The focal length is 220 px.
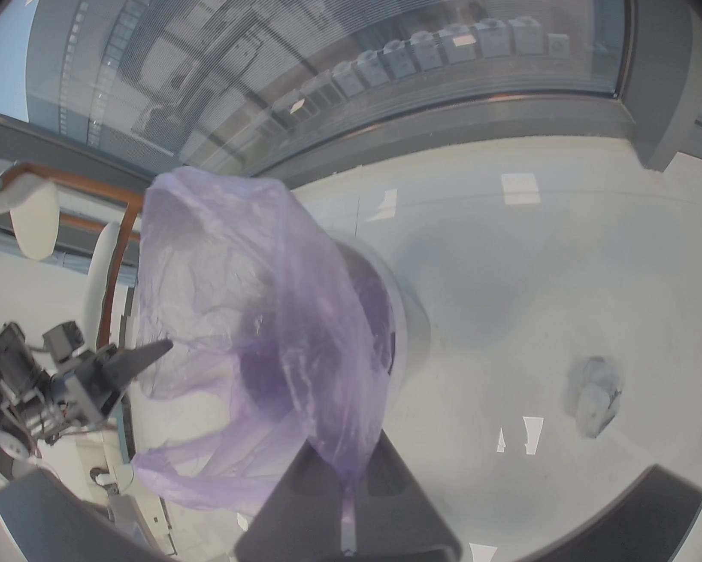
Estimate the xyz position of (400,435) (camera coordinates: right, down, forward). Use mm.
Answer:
(93, 283, 347)

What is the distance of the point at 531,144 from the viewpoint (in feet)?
1.070

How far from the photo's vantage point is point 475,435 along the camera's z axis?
285mm

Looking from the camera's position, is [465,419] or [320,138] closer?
[465,419]

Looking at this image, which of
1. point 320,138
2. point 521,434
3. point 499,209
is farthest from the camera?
point 320,138

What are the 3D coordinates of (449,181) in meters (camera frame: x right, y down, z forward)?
(0.195, -0.198, 0.401)

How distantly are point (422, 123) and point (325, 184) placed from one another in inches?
11.17

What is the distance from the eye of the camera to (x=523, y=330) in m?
0.290

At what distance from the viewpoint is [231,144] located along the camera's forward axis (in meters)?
0.586

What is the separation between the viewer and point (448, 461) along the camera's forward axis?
11.49 inches

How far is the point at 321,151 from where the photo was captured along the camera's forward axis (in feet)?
1.746

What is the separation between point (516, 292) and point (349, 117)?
53.6 centimetres

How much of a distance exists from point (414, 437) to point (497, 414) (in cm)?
15.0

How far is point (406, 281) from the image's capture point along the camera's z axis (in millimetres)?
407

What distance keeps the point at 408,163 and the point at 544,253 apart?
0.328m

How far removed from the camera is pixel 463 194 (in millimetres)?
383

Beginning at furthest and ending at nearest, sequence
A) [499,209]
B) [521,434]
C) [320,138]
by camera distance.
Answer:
[320,138], [499,209], [521,434]

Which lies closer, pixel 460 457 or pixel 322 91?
pixel 460 457

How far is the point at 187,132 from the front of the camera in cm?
50.4

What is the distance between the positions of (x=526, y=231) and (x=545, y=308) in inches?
5.18

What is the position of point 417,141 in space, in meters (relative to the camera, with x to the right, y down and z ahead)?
(0.141, -0.299, 0.423)

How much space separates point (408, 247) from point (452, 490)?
459mm

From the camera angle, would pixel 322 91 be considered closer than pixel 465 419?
No
